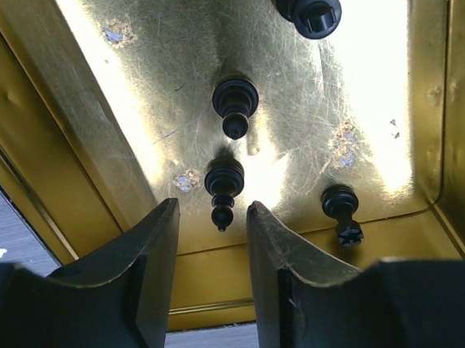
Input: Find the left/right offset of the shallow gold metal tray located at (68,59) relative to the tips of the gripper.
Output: 6.0 cm to the left
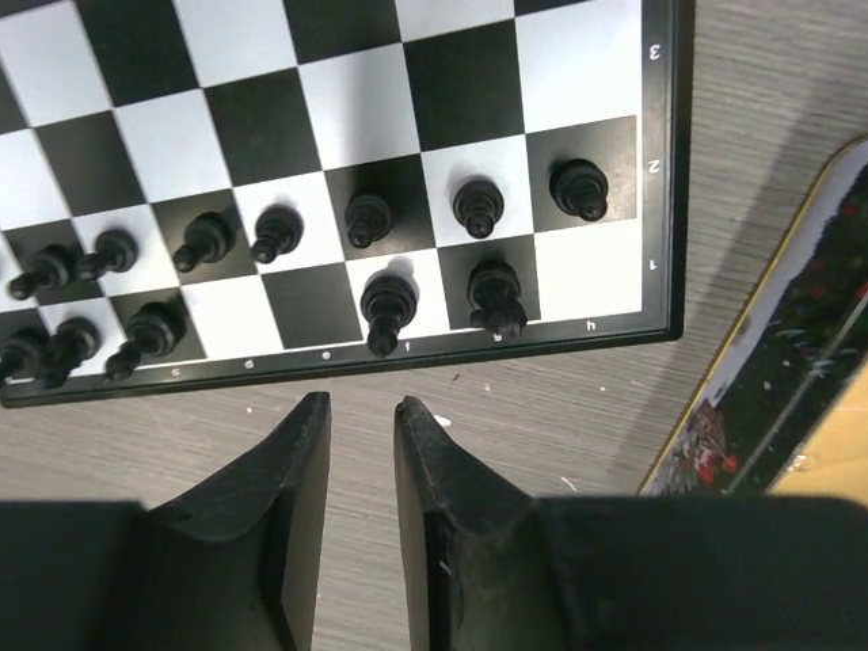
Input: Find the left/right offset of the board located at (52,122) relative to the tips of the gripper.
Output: 10.1 cm to the left
